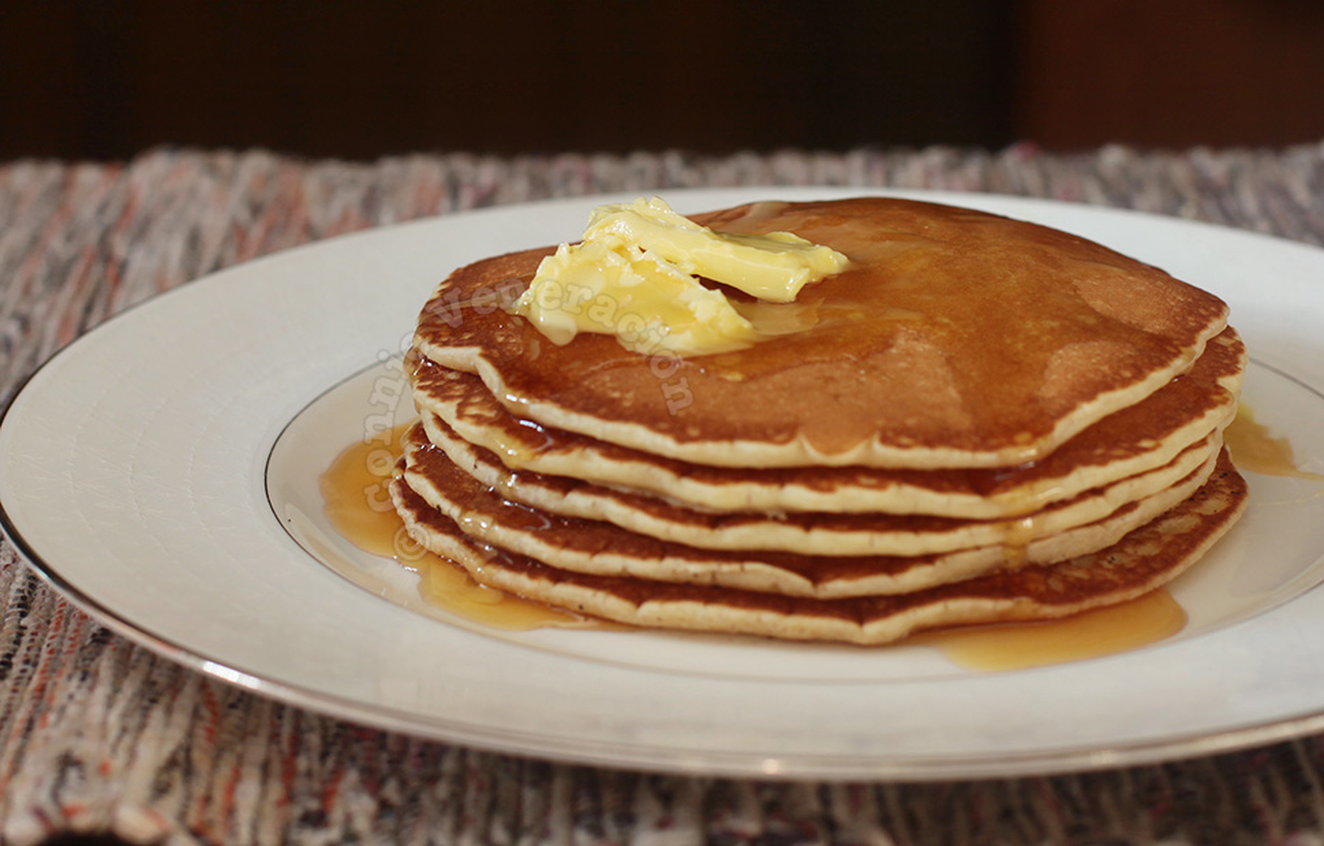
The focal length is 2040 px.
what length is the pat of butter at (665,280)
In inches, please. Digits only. 2.0
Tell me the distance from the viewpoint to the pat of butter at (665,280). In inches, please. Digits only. 12.5
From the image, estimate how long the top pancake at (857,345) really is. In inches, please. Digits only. 4.7
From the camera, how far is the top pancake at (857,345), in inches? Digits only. 12.0
